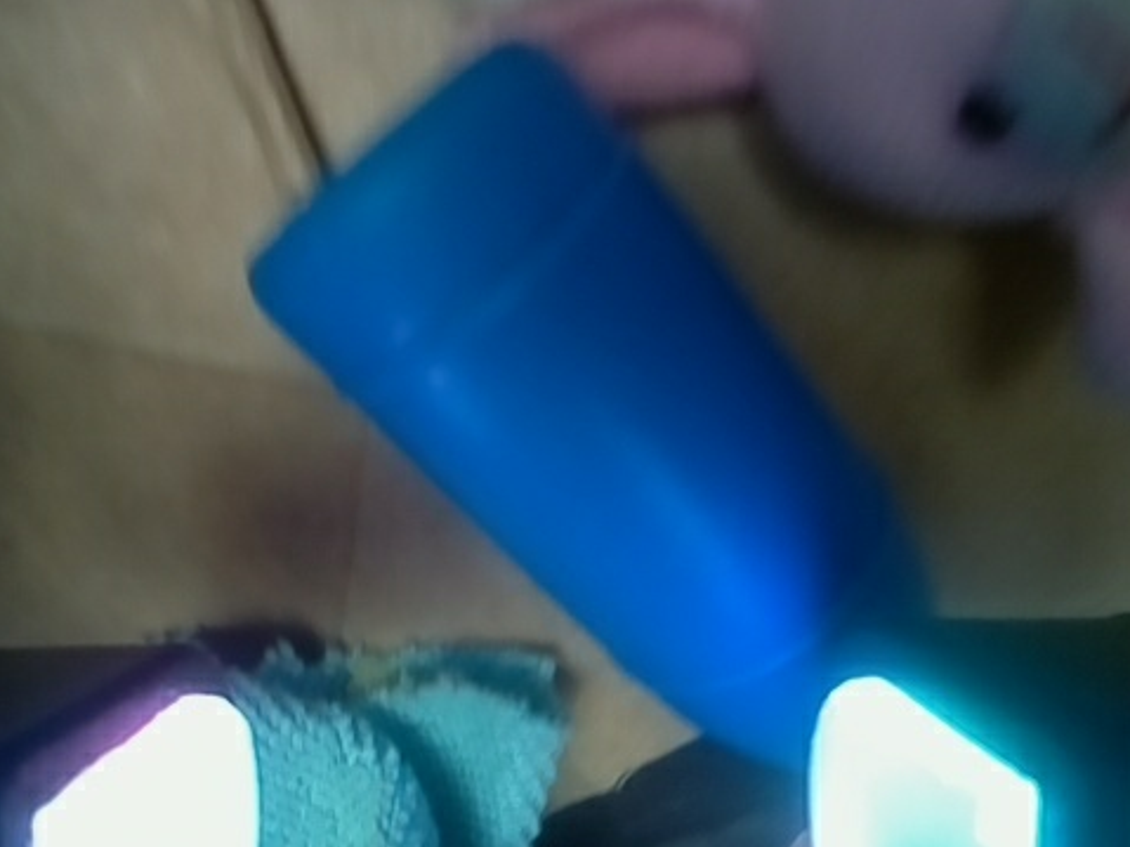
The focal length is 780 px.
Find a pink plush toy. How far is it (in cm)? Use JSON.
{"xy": [991, 34], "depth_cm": 5.3}
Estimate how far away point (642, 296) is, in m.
0.06
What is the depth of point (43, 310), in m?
0.10
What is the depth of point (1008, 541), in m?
0.10
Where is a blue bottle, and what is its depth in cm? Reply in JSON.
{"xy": [498, 284], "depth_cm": 5.8}
